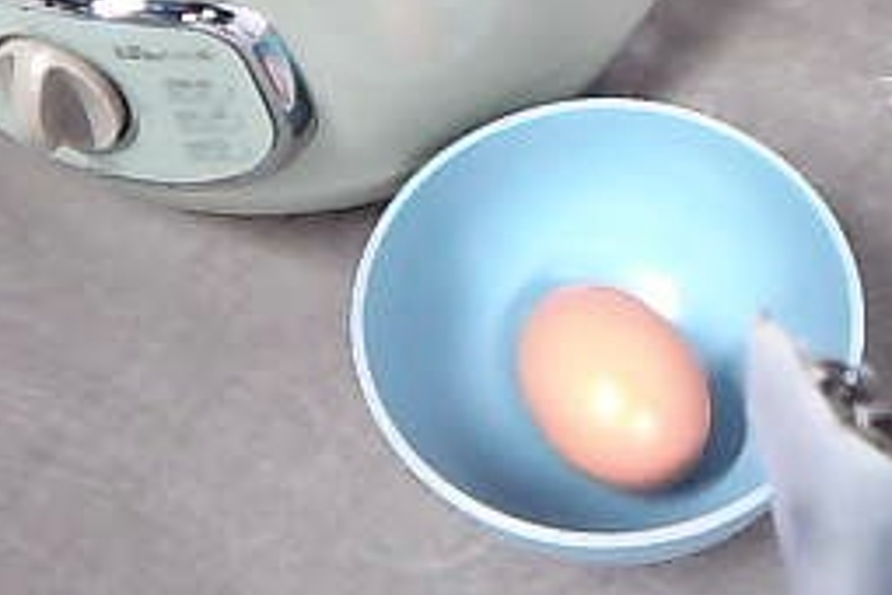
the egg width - 2.1 inches
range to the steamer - 15.3 inches
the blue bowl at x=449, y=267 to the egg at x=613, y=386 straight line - 2.2 inches
